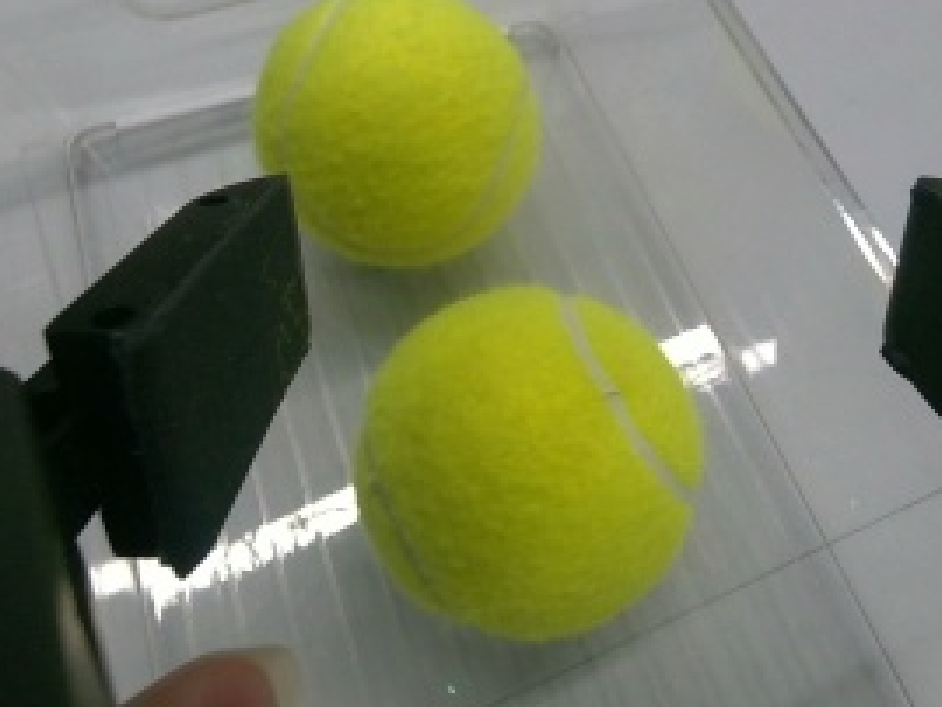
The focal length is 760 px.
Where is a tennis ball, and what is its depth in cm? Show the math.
Position in the image: (530, 442)
Edge pixels: (487, 628), (569, 299)
Size in pixels = √((569 − 487)² + (628 − 299)²) = 339 px
True size ≈ 5.9 cm
Depth = focal length × true size ÷ size in pixels = 760 × 5.9 ÷ 339 = 13.2 cm
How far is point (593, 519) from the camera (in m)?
0.125
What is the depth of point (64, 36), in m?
0.197
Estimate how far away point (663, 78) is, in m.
0.248
